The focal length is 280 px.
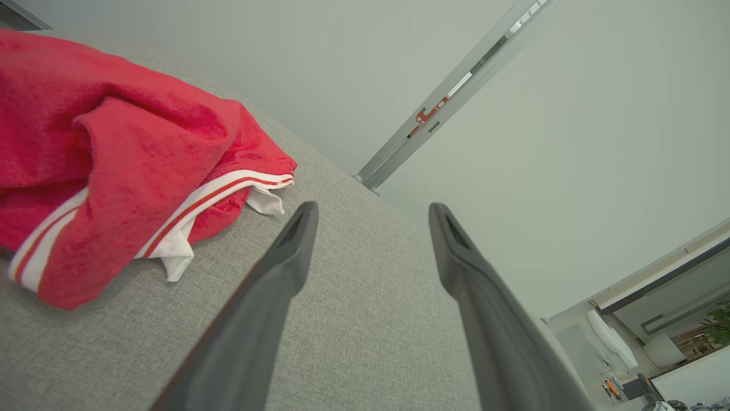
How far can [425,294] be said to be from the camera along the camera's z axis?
1.223ft

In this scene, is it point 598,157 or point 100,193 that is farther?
point 598,157

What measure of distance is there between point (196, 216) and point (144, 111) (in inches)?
3.14

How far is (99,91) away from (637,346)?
5468 millimetres

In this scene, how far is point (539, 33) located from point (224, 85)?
67.5 cm

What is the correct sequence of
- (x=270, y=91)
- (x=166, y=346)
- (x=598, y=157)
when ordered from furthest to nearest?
(x=598, y=157) → (x=270, y=91) → (x=166, y=346)

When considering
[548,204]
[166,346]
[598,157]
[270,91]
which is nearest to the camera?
[166,346]

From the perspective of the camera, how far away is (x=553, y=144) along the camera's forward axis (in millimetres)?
752

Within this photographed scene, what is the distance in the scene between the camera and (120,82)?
0.154 metres

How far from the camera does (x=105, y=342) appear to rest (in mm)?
148

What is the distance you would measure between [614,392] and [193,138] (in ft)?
9.988

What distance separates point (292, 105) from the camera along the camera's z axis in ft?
2.386

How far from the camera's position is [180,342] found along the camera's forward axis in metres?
0.170

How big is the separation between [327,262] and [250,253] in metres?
0.082

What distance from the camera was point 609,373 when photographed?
2.237 meters

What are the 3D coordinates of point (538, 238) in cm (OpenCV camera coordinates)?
(58.2, 14.1, 92.4)

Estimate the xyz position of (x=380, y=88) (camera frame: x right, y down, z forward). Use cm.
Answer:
(3.9, -27.0, 69.4)

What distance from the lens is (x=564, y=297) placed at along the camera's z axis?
3.526ft

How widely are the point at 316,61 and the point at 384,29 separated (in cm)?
17.5

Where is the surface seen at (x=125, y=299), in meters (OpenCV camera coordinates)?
(-0.147, 0.064, 0.165)

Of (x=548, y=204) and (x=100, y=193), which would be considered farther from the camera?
(x=548, y=204)

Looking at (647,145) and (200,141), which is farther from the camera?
(647,145)

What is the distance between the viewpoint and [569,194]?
83.2 centimetres
